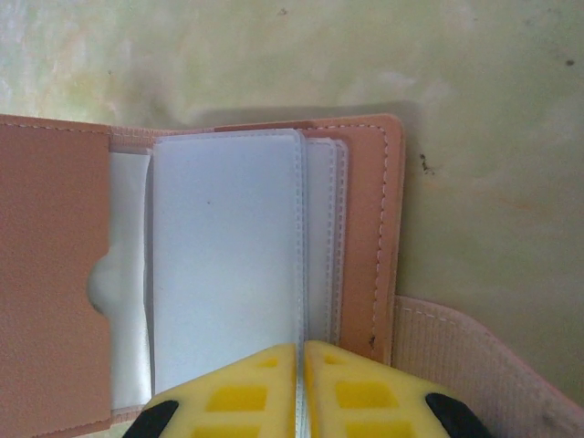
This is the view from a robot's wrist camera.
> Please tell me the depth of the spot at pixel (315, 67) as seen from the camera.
9.4 centimeters
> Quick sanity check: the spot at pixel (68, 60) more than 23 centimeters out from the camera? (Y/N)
N
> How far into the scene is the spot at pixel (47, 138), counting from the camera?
10.2 centimeters
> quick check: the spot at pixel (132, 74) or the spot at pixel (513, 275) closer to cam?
the spot at pixel (513, 275)
